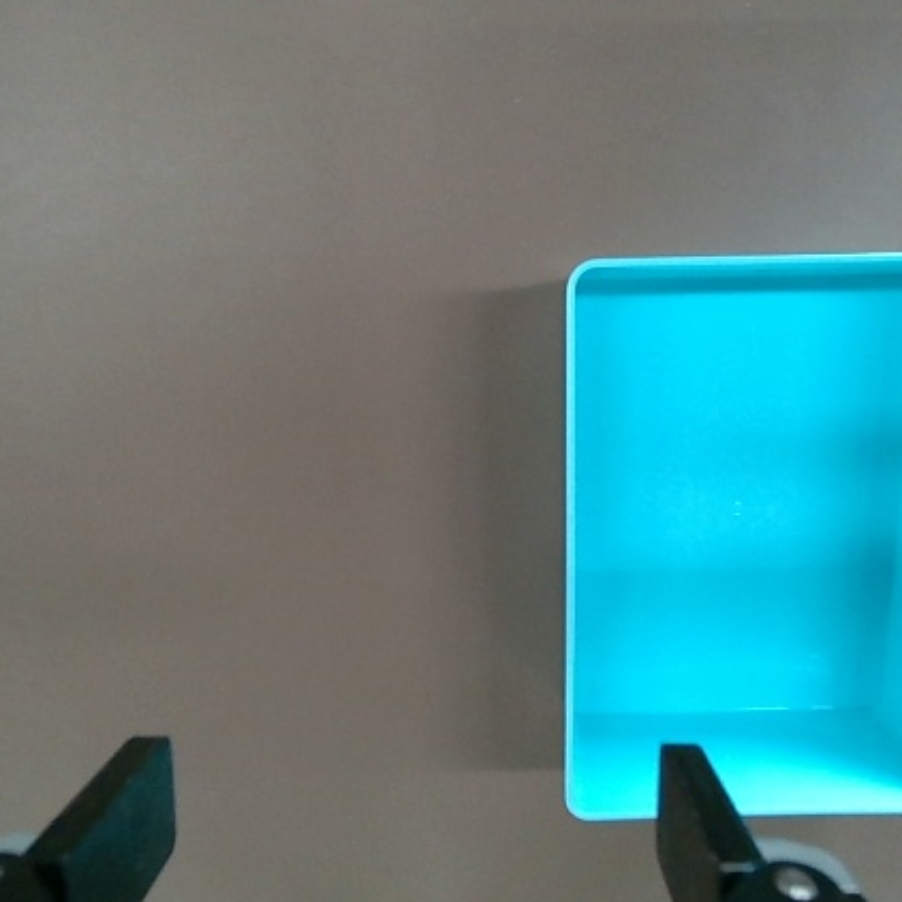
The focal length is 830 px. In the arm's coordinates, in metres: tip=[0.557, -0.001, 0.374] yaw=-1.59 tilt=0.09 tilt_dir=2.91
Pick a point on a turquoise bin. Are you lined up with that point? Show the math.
Turquoise bin: at (798, 430)
Where the gripper would land: (465, 430)
Offset right in the picture ≈ 0.213 m
Offset up in the picture ≈ -0.004 m
Picture right, in the arm's axes = (cos(yaw), sin(yaw)) = (cos(-1.59), sin(-1.59)) = (-0.019, -1.000)
Picture up, in the arm's axes = (-sin(yaw), cos(yaw)) = (1.000, -0.019)
Move = offset right × picture right + offset up × picture up = 0.213 × (-0.019, -1.000) + (-0.004) × (1.000, -0.019) = (-0.008, -0.213) m
New position = tip + move = (0.557, -0.001) + (-0.008, -0.213) = (0.549, -0.214) m
Distance to move = √((-0.008)² + (-0.213)²) = 0.213 m
Lined up (within 0.02 m)? 0.213 ≥ 0.02, so no
